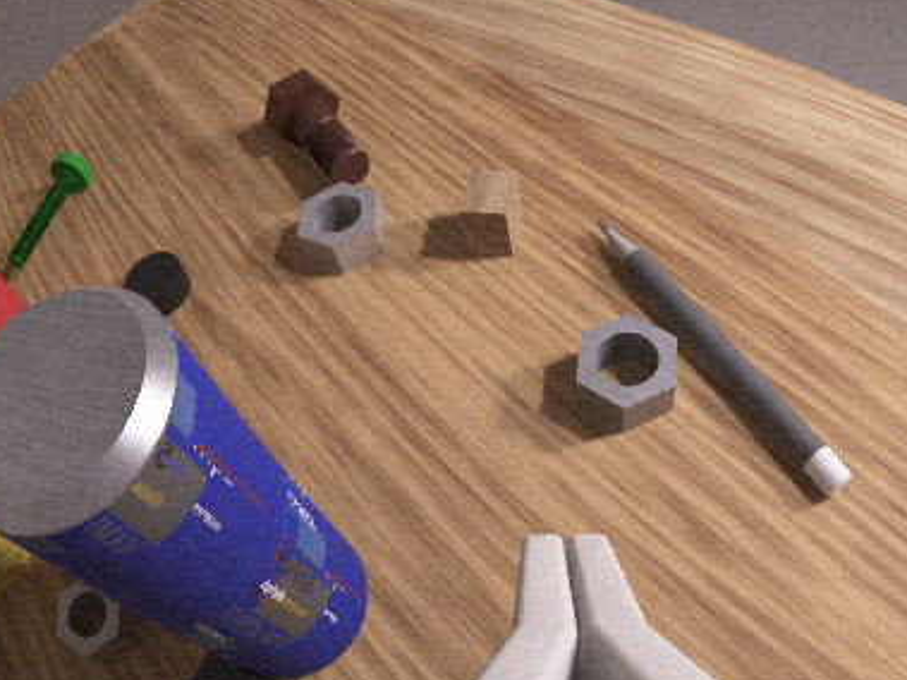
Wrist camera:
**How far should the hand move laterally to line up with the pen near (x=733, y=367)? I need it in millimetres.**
67 mm to the right

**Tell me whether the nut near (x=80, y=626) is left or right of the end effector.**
left

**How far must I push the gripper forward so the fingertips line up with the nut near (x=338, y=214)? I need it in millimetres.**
205 mm

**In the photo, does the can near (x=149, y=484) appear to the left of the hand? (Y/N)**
Y

